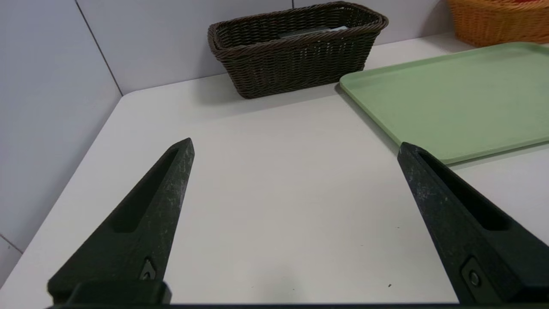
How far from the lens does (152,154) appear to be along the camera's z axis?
398 mm

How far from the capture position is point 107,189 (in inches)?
13.69

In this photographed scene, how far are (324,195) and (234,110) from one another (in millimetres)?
249

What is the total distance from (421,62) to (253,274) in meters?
0.48

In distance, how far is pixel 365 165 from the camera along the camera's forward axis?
0.32 meters

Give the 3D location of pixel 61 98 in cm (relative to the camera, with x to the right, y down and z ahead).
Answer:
(-31.8, -8.6, 41.1)

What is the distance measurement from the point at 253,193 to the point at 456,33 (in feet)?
2.03

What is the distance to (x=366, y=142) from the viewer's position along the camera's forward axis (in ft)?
1.17

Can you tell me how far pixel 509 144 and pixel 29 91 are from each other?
0.58m

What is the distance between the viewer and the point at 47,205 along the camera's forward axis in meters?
0.35

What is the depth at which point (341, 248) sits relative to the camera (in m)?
0.24

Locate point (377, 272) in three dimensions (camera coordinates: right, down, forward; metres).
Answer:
(0.082, 0.092, 0.218)

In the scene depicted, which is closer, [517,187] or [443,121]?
[517,187]

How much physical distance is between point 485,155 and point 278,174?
0.758 ft

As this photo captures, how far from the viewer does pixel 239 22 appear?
55.7 cm

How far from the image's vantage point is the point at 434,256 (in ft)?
0.73

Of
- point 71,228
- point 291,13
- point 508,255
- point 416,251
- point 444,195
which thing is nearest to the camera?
point 508,255

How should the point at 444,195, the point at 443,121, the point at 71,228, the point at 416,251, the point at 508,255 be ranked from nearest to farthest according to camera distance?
the point at 508,255 → the point at 444,195 → the point at 416,251 → the point at 71,228 → the point at 443,121

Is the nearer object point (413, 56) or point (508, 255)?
point (508, 255)

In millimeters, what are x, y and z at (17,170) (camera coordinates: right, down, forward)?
(-295, 16, 314)

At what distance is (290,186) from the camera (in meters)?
0.31

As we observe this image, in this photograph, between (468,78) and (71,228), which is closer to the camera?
(71,228)

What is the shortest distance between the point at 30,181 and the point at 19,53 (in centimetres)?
16.3
